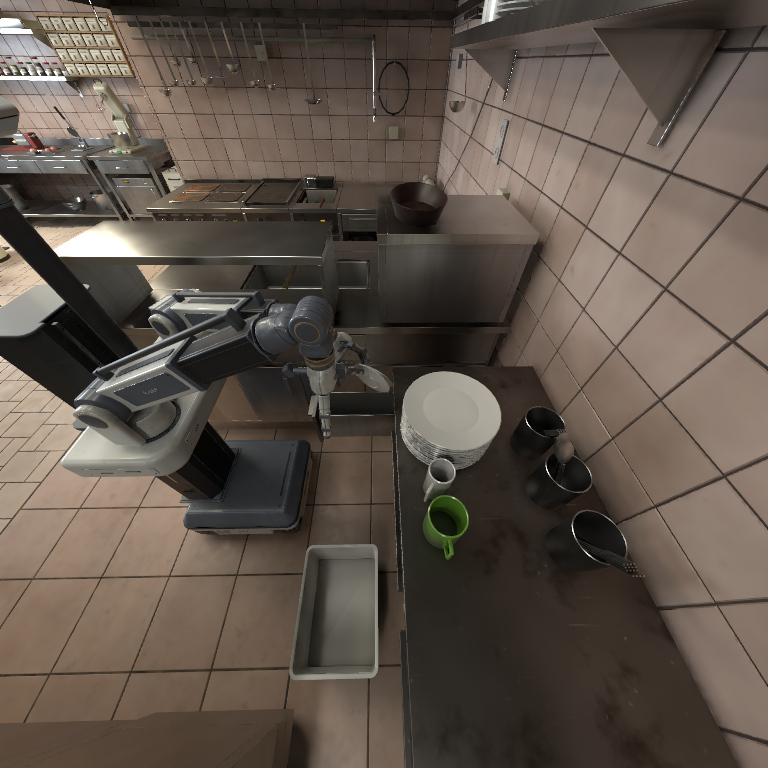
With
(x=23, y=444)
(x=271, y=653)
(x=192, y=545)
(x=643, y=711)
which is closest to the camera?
(x=643, y=711)

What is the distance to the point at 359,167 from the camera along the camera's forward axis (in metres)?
2.756

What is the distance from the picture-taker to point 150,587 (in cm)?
136.0

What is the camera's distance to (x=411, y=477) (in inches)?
31.02

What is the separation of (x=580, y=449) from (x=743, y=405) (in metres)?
0.408

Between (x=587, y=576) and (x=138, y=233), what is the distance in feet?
6.010

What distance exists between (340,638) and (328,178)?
136.27 inches

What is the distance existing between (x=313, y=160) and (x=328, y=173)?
166mm

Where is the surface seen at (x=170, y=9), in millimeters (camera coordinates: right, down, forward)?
(-1534, -2691, 2007)

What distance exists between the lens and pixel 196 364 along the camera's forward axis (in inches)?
21.31

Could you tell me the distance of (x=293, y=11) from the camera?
2.023 meters

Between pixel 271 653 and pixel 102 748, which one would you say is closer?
pixel 102 748

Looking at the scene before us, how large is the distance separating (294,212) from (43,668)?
2.982m

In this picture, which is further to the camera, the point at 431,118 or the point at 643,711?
the point at 431,118

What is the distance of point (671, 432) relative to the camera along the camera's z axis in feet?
1.887

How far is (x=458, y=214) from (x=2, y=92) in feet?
21.502

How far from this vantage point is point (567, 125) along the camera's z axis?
0.883m

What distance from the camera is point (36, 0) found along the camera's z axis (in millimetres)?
3078

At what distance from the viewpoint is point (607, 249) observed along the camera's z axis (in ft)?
2.403

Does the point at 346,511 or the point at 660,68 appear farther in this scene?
the point at 346,511

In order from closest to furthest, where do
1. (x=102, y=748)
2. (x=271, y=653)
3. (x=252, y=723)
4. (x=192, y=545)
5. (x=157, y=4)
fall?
(x=102, y=748)
(x=252, y=723)
(x=271, y=653)
(x=192, y=545)
(x=157, y=4)

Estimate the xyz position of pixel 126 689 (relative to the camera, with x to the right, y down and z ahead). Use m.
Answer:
(-1.050, 1.245, 1.139)

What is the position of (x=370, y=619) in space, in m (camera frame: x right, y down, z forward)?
(-0.062, 1.084, 1.286)
